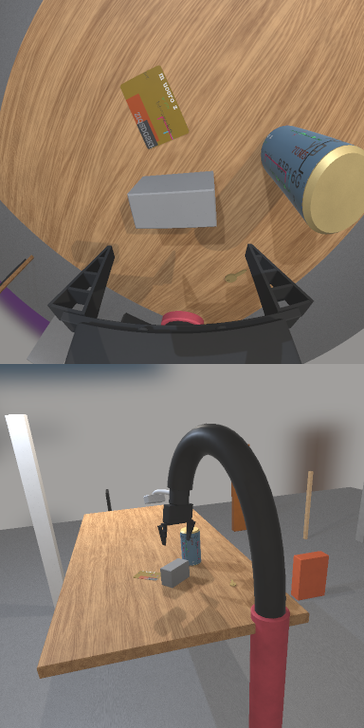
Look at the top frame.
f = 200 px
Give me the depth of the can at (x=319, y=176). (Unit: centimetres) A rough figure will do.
Roughly 10 centimetres from the viewpoint.

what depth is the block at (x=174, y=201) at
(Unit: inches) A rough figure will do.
The camera is 7 inches from the block at (x=174, y=201).

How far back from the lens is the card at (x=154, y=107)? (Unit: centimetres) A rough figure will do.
21 centimetres or so.

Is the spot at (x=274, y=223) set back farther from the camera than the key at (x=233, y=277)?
no

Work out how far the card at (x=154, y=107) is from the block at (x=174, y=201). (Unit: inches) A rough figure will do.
Around 4 inches.

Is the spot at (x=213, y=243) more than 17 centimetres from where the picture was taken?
yes

